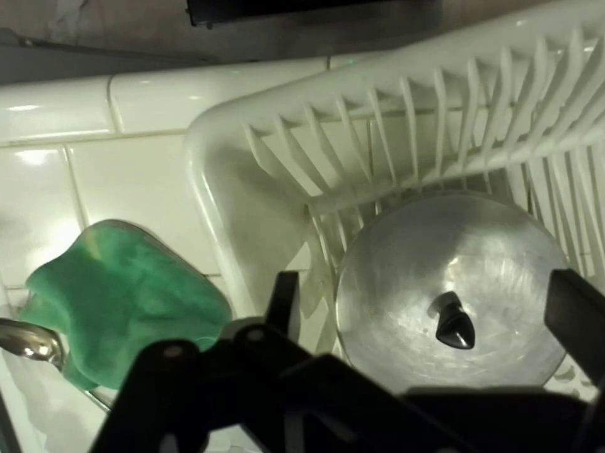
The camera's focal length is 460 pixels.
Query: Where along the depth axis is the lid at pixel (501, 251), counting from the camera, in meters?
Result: The camera is 0.276 meters from the lid at pixel (501, 251).
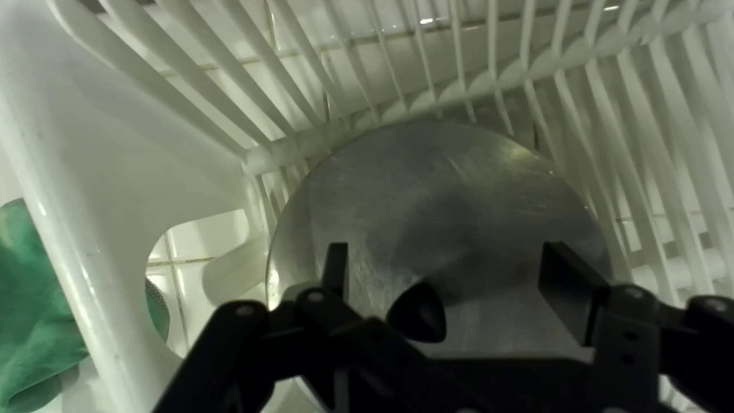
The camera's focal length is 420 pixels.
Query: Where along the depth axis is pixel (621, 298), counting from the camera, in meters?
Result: The camera is 0.114 meters from pixel (621, 298).
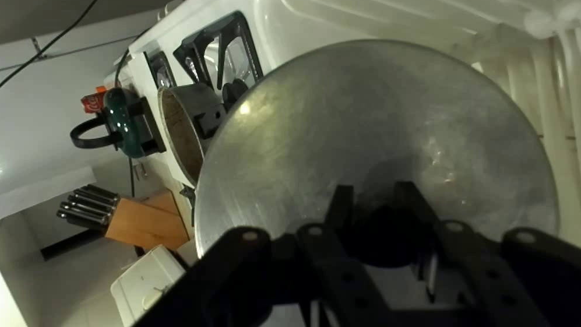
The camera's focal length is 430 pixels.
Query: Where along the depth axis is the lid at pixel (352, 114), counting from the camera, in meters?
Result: The camera is 0.163 meters from the lid at pixel (352, 114).
